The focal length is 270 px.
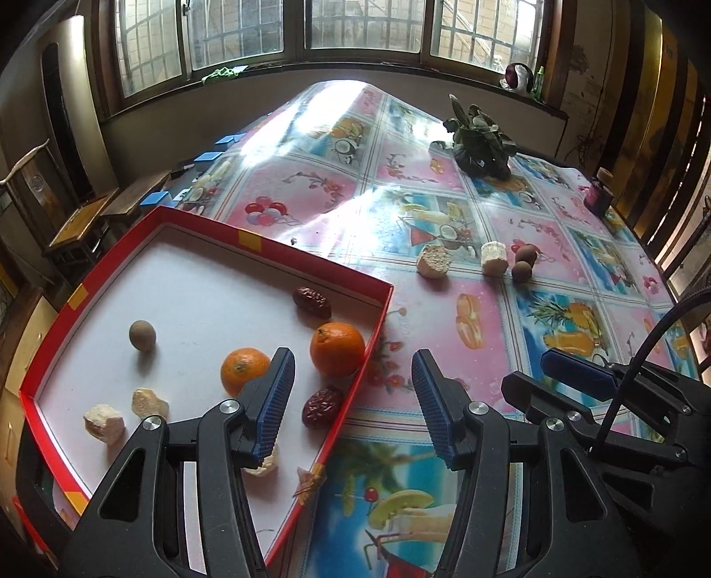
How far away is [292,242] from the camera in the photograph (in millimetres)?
264

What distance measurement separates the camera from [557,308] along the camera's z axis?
0.22 meters

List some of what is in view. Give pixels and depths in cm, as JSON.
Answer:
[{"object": "small brown round fruit", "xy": [142, 336], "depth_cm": 15.2}, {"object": "table", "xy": [445, 196], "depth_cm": 33.0}, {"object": "red tray", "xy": [196, 220], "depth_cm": 22.7}, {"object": "dried red date", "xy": [312, 301], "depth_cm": 19.3}]

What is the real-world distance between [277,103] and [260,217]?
1.13 m

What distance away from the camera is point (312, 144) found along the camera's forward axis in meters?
0.33

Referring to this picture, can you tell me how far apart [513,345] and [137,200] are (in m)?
1.33

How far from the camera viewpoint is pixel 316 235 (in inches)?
10.72

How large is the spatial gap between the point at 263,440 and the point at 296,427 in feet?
0.29

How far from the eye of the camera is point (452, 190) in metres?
0.34

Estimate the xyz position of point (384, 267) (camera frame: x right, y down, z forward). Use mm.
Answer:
(29, -20, 244)

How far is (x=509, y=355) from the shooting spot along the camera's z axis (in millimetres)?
188

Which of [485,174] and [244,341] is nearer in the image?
[244,341]

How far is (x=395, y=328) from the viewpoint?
0.20 meters

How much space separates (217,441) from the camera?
6.0 centimetres

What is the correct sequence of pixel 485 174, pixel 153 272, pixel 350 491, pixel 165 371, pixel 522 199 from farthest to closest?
pixel 485 174 > pixel 522 199 > pixel 153 272 > pixel 165 371 > pixel 350 491

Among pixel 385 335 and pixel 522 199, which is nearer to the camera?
pixel 385 335

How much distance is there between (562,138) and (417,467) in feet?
5.37

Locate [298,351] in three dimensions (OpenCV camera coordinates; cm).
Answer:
(-3.7, 4.1, 18.1)
